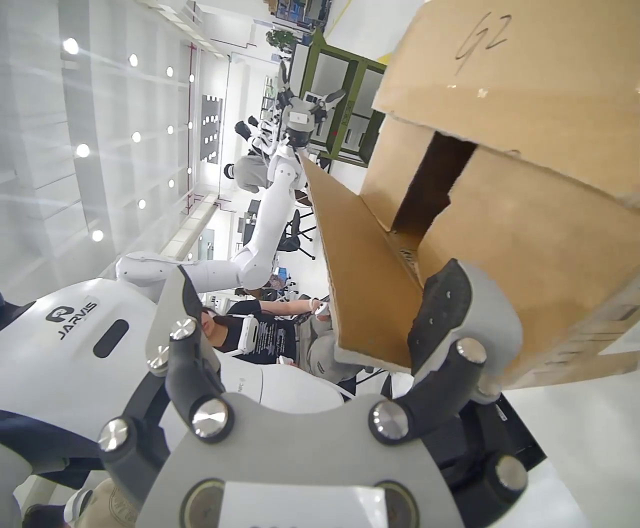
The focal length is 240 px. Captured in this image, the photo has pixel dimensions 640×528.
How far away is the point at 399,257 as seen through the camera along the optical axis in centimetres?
24.2

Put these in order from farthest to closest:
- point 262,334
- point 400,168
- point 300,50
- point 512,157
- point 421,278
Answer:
point 300,50 → point 262,334 → point 400,168 → point 421,278 → point 512,157

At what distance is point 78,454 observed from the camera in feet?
0.931

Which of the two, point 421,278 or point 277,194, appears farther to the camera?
point 277,194

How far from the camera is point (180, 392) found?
0.067m

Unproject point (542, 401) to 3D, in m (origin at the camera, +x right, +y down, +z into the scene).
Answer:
(0.248, 0.157, 0.231)

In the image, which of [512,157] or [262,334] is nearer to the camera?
[512,157]

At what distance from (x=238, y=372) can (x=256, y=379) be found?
0.121ft

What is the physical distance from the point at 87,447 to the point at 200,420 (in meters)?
0.417

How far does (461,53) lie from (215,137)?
7414 mm

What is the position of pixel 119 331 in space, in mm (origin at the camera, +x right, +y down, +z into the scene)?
(-299, 119, 361)

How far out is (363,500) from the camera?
0.149ft

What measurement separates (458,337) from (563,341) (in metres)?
0.090

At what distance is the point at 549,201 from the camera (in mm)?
118

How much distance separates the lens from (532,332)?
0.395 feet

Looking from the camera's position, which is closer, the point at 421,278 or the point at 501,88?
the point at 501,88

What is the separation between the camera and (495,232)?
0.149 m

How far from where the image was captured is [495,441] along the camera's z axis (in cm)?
6.3

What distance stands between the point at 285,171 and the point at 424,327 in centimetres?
58.3

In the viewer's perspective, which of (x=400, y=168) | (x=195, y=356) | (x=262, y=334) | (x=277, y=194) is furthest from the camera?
(x=262, y=334)

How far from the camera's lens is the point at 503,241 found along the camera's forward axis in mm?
143

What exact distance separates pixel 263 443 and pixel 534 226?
165 millimetres

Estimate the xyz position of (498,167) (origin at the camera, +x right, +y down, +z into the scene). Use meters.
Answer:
(0.124, -0.058, 0.149)
